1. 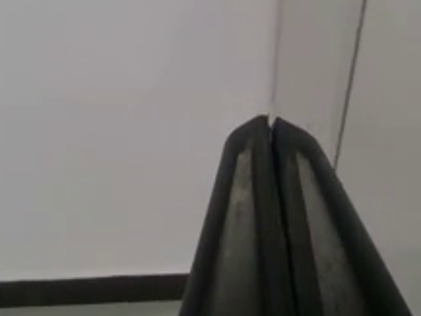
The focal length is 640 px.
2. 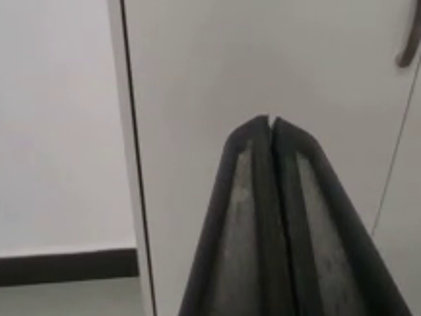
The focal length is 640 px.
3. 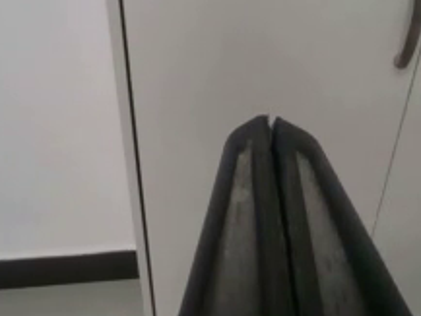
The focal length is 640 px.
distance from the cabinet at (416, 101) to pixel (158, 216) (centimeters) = 23
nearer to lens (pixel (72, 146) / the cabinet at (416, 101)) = cabinet at (416, 101)
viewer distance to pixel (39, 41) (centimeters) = 72
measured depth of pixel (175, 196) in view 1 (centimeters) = 87
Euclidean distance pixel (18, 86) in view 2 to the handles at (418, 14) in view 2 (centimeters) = 49
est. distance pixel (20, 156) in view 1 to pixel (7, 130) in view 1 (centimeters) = 4
